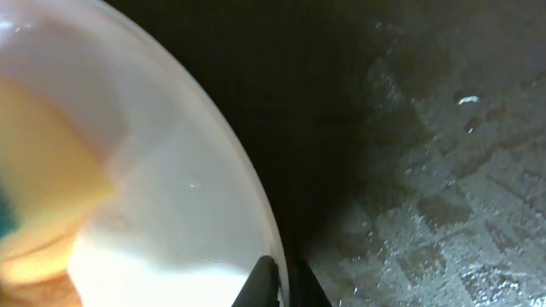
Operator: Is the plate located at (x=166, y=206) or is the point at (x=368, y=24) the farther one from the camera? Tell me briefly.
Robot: The plate located at (x=166, y=206) is further.
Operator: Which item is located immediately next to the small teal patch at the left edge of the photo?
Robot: The yellow-orange item
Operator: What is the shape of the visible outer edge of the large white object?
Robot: The visible outer edge is a smooth, rounded curve.
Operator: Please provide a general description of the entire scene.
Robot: A white, plate-like object with a curved rim fills the left side of the view, with a blurred yellow-orange item against it at the far left. The rest of the view shows a dark, wet surface with droplets and glossy patches. Two black, pointed gripper tips are visible at the bottom edge, at the rim of the white object.
